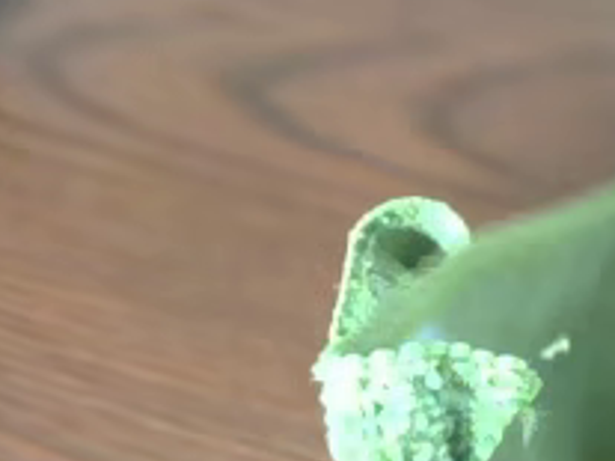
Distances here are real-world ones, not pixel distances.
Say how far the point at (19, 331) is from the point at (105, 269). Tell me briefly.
Approximately 4.4 cm.
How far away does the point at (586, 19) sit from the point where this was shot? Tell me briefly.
About 42.0 cm from the camera.
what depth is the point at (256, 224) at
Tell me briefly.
About 42.0 cm from the camera.
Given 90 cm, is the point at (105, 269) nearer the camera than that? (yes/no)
Yes
